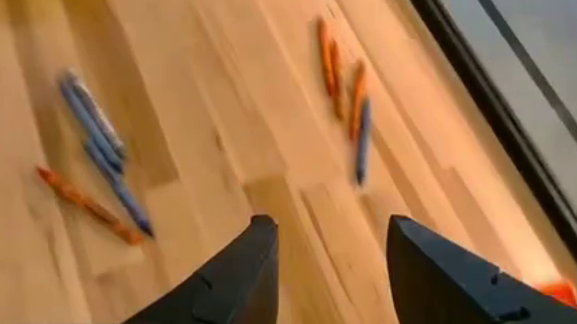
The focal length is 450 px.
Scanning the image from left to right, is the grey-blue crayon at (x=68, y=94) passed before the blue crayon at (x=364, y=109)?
Yes.
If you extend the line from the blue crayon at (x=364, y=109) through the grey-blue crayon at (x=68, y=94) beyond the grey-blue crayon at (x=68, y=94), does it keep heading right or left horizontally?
Left.
